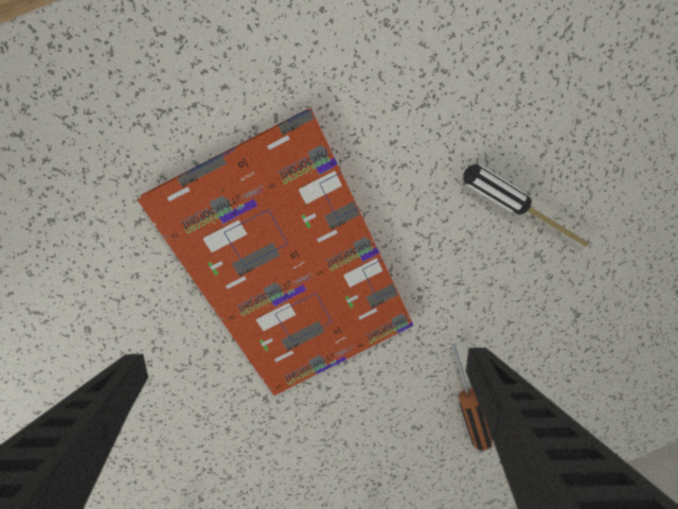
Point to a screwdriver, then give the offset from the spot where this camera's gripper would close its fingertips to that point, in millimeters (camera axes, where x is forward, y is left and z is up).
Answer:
[507,196], offset (206, -142, 81)

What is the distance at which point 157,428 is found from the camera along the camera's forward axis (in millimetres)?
405

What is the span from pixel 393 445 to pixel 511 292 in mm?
192

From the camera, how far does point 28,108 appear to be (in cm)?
29.7

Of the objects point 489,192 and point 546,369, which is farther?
point 546,369

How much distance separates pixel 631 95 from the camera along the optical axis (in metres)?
0.36

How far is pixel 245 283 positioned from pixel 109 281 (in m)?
0.10

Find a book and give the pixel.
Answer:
(281, 252)

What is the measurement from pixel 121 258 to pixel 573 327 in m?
0.41

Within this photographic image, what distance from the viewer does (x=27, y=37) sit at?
0.28 metres

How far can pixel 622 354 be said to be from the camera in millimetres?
468

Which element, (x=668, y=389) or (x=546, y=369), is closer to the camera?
(x=546, y=369)

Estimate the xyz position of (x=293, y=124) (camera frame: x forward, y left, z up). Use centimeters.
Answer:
(31.6, 3.1, 8.9)

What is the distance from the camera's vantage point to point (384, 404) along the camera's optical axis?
43.9 centimetres

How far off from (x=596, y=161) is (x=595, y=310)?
5.74 inches

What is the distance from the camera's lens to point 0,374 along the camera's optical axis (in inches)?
14.24

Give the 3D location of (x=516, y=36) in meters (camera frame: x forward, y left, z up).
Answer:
(0.333, -0.128, 0.157)

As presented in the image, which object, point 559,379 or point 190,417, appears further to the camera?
point 559,379

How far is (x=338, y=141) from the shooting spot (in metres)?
0.34
